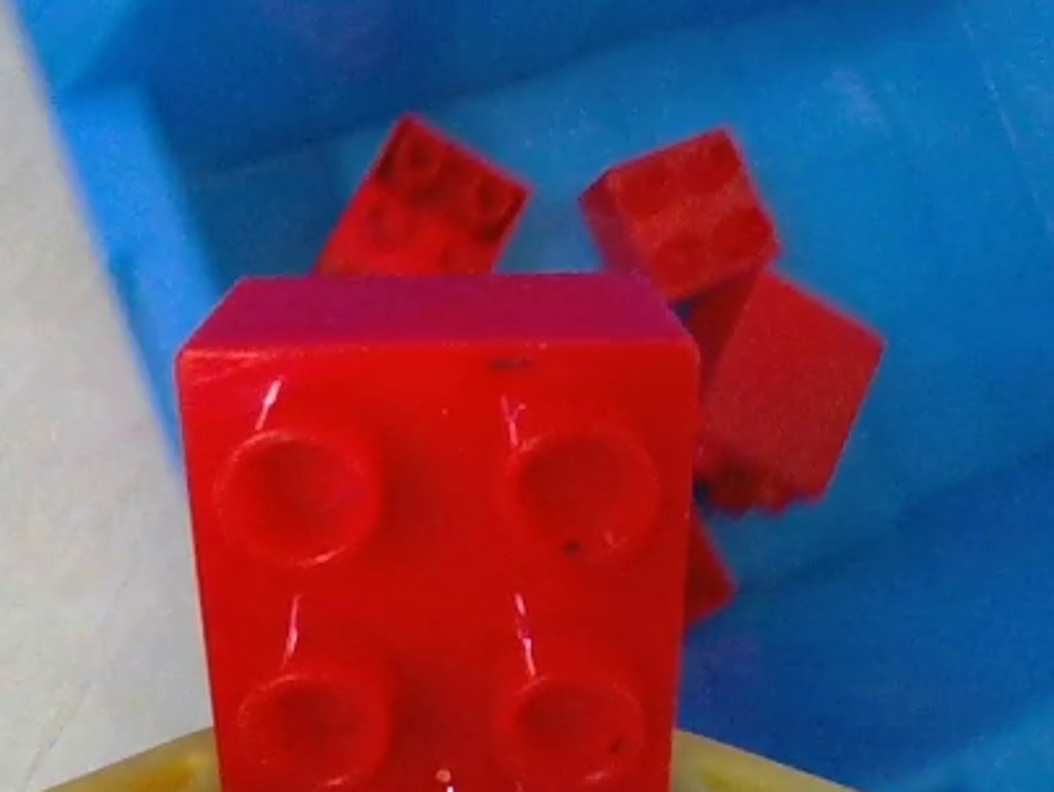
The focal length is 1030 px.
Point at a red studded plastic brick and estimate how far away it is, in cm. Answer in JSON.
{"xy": [438, 465], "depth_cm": 6.6}
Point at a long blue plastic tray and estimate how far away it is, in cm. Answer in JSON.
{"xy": [972, 1], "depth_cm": 25.3}
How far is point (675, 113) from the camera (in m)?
0.24
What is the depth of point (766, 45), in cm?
25.0
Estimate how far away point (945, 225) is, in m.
0.25
